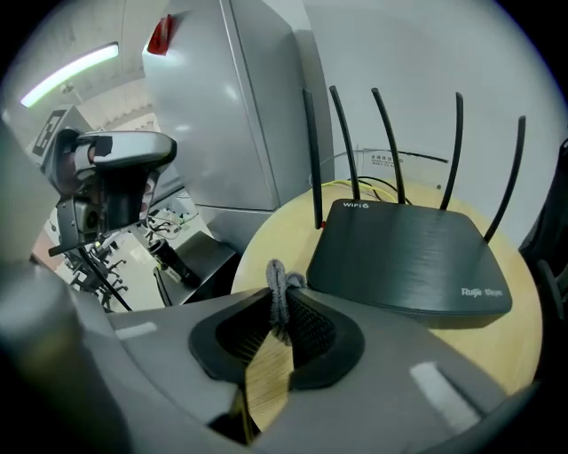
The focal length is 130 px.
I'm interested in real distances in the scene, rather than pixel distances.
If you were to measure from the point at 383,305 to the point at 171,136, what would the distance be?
72.9cm

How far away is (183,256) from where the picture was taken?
1.901ft

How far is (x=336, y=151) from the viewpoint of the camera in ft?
1.49

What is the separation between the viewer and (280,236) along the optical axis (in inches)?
9.57

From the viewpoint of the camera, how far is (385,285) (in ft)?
0.30

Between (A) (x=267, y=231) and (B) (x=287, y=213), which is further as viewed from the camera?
(B) (x=287, y=213)

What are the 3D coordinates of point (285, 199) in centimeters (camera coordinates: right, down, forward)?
(0.7, -7.9, 43.9)

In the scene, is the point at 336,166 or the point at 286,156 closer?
the point at 286,156

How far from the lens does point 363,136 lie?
0.36m

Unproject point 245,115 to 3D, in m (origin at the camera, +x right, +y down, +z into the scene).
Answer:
(-0.082, -0.236, 0.240)

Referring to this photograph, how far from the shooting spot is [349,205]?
0.20 meters

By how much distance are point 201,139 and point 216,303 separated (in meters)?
0.46

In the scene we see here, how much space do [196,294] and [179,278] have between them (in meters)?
0.10

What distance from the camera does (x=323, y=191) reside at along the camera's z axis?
0.35 meters

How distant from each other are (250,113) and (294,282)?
332mm

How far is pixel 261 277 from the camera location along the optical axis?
178mm

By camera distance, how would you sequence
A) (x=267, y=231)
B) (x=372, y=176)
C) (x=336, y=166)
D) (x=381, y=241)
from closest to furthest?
1. (x=381, y=241)
2. (x=267, y=231)
3. (x=372, y=176)
4. (x=336, y=166)

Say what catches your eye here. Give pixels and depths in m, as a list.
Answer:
- grey cloth (277,277): 0.106 m
